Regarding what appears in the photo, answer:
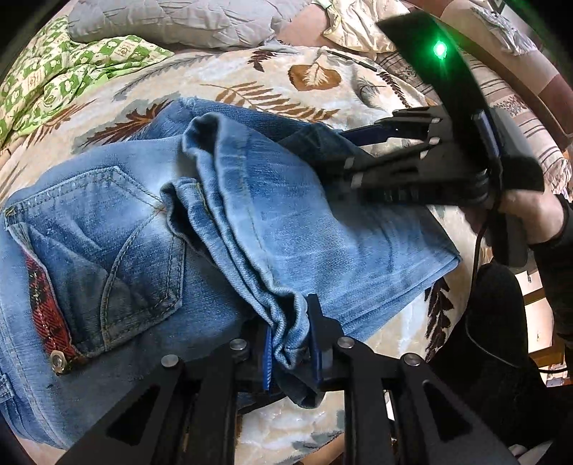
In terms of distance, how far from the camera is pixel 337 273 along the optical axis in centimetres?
11.4

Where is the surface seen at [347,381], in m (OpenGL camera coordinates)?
(0.021, -0.045, -0.061)

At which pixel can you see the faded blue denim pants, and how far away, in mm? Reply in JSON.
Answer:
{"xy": [222, 222], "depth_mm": 101}

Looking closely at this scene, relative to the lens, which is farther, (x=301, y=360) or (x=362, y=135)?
(x=362, y=135)

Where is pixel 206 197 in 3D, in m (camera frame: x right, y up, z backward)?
(-0.039, 0.024, -0.103)

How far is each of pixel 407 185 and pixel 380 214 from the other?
0.037 m

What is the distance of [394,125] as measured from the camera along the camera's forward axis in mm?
154

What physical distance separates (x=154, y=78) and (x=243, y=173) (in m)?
0.306

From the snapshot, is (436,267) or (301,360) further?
(436,267)

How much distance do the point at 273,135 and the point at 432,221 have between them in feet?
0.478

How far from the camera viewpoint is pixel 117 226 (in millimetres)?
100

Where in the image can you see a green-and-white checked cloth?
(54, 79)

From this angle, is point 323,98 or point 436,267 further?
point 323,98

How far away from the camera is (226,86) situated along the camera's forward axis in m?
0.237

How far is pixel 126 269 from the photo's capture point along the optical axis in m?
0.093

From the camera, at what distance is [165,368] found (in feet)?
0.197

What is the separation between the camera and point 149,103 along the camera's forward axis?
0.195 m

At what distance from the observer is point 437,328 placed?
16.5cm

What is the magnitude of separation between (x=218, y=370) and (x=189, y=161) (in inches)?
4.62
